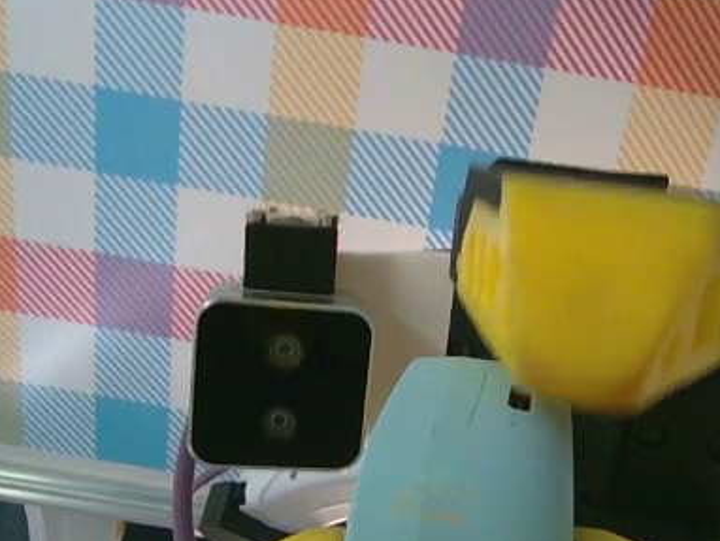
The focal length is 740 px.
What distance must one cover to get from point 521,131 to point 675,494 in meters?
0.603

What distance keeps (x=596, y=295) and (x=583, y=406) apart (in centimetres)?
1.4

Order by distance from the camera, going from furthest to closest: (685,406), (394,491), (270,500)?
1. (270,500)
2. (685,406)
3. (394,491)

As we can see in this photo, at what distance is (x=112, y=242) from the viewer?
82.9 centimetres

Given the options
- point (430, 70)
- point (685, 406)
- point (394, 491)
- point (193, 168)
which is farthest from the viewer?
point (193, 168)

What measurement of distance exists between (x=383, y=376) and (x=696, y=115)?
620 mm

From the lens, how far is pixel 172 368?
86.5cm

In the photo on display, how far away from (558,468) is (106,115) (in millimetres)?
775

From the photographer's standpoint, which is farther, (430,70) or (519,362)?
(430,70)

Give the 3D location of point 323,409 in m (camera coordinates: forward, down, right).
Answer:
(0.177, 0.033, -0.008)

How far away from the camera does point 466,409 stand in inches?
3.48

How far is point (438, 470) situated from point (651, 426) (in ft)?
0.302

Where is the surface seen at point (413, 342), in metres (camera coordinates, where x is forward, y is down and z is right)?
(0.188, 0.018, 0.014)

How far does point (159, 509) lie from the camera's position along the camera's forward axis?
89.3 cm

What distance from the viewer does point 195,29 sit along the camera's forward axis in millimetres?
744

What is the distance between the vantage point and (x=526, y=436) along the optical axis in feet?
0.282

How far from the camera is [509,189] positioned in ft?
0.341

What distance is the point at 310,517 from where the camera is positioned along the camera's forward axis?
39.8 cm

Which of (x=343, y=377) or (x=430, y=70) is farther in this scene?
(x=430, y=70)

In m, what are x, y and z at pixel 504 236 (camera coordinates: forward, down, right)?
(0.104, -0.005, 0.020)

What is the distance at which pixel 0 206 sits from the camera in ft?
2.749

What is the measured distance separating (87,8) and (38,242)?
255mm

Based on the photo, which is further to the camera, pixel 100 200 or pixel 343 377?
pixel 100 200
